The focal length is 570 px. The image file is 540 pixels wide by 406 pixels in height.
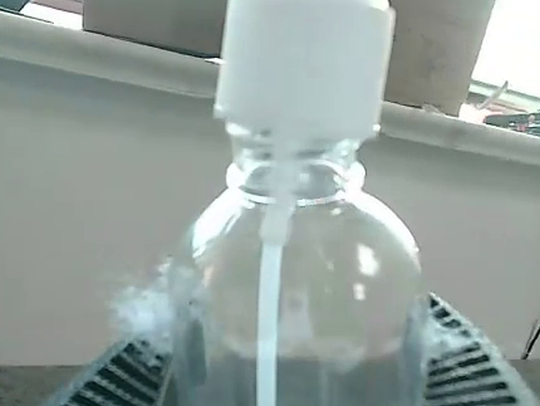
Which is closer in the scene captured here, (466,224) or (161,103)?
(161,103)

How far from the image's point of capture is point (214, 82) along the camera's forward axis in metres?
0.424

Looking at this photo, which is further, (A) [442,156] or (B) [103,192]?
(A) [442,156]

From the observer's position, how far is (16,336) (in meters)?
0.446

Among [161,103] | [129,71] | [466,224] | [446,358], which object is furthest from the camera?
[466,224]

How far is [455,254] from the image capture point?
1.940 ft

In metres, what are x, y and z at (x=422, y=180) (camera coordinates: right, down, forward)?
(0.147, -0.022, 0.555)

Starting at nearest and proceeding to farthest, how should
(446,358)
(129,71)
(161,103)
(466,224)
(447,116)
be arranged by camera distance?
1. (446,358)
2. (129,71)
3. (161,103)
4. (447,116)
5. (466,224)

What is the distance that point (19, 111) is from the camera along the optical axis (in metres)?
0.410

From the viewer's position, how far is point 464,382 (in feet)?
0.315

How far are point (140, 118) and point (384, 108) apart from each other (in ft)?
0.674

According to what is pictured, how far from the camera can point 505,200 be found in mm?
597

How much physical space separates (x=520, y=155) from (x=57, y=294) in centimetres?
44.9

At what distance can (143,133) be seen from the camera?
1.465 feet

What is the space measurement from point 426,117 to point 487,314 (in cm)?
24.9

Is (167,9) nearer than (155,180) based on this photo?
Yes

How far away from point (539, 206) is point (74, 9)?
0.623 m

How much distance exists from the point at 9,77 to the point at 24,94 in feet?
0.050

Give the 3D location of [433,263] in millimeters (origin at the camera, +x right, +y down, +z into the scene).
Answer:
(166, 61, 584)

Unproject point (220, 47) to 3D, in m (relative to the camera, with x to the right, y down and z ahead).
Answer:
(-0.037, -0.116, 0.423)

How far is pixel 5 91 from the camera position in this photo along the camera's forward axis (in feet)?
1.323

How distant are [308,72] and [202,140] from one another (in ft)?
1.254

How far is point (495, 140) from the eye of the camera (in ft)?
1.795
